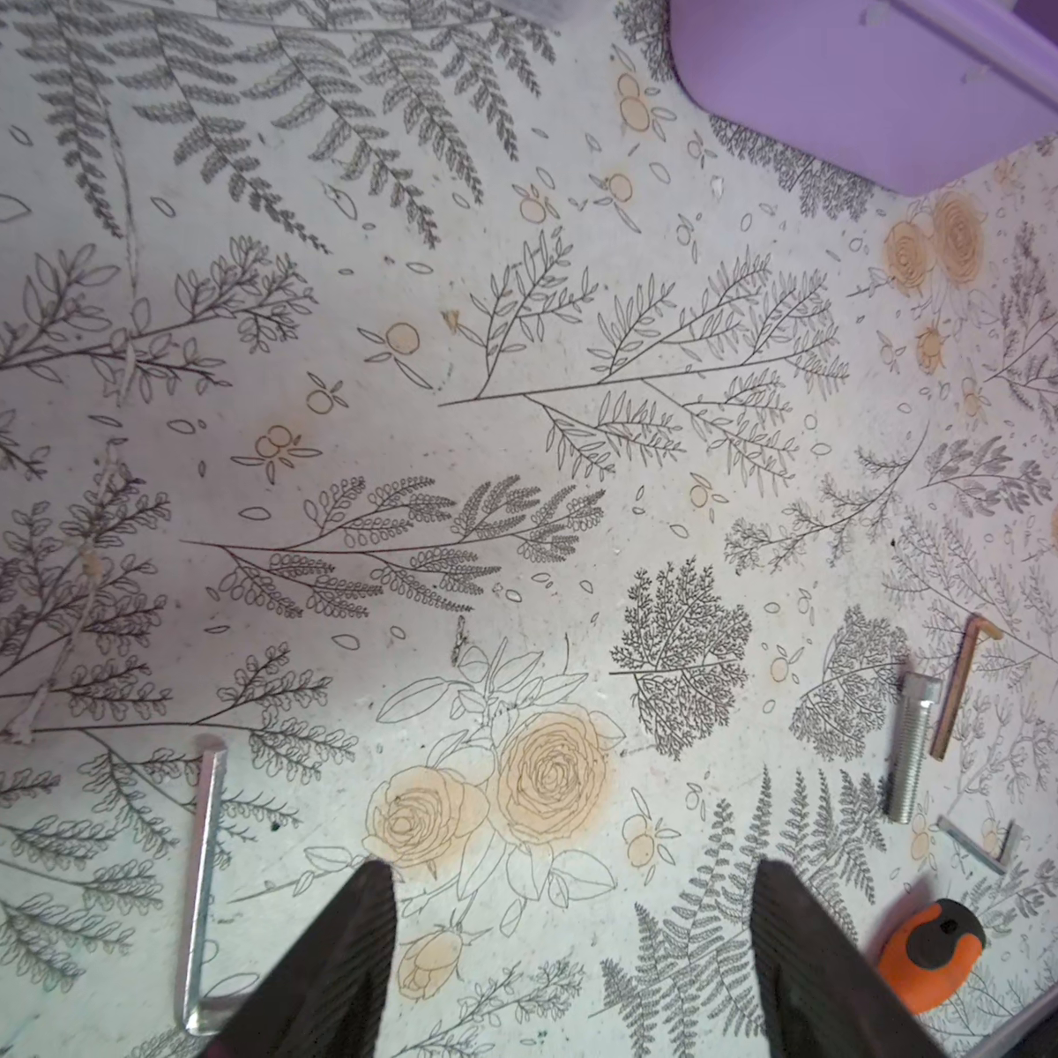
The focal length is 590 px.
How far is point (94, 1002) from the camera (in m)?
0.133
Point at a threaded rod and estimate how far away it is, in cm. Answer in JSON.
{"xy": [911, 746], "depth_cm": 25.4}
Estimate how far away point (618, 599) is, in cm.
19.4
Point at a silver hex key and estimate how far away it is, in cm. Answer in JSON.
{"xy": [201, 871], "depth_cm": 13.9}
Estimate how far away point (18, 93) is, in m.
0.124
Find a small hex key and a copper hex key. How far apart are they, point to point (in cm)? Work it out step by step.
Small hex key: at (974, 846), depth ≈ 28.8 cm
Copper hex key: at (957, 684), depth ≈ 27.7 cm
Gap in the image plane ≈ 7.7 cm
Depth gap = 28.8 - 27.7 = 1.1 cm
Distance = sqrt(gap in the image plane^2 + depth gap^2) = sqrt(7.7^2 + 1.1^2) = 7.8 cm
